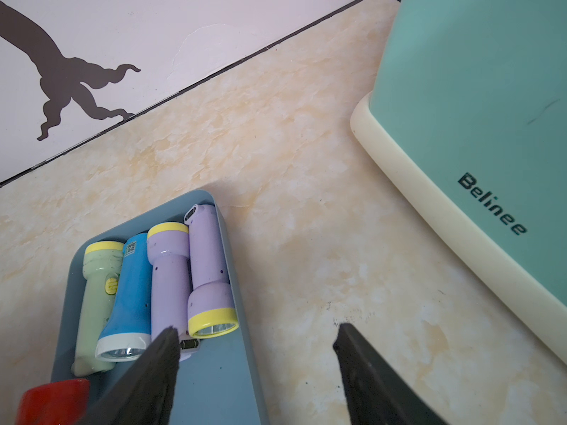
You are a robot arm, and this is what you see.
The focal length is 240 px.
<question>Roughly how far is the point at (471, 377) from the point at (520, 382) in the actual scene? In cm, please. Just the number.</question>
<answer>2.7</answer>
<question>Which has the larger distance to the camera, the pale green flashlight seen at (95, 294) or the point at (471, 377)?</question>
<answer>pale green flashlight seen at (95, 294)</answer>
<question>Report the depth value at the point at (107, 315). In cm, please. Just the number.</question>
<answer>22.9</answer>
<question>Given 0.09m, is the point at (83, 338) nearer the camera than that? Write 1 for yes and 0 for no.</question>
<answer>0</answer>
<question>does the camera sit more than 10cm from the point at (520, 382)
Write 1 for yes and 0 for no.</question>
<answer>1</answer>
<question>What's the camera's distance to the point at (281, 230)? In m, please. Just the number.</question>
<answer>0.263</answer>
